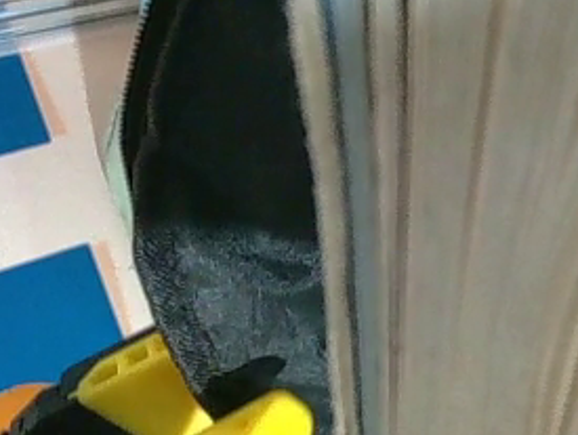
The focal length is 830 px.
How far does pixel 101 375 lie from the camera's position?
290mm

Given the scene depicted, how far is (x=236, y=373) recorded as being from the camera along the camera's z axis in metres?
0.241

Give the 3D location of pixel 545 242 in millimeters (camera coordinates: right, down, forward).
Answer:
(16, 2, 49)

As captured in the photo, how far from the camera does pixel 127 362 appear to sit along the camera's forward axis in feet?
0.947

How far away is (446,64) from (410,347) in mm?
18

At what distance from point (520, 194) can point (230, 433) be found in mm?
194

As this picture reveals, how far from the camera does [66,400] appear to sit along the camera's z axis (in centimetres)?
28.5

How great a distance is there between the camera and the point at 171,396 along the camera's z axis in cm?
28.4

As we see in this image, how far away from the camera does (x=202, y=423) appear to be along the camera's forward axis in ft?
0.943

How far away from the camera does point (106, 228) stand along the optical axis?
2.808 ft

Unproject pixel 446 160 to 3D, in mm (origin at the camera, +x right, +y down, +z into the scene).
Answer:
(9, -3, 49)

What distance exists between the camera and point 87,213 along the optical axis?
0.855 m

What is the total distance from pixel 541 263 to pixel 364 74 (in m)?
0.016

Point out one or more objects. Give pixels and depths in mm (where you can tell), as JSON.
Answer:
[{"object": "bag", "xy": [219, 135]}, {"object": "book", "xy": [526, 114], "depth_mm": 47}]
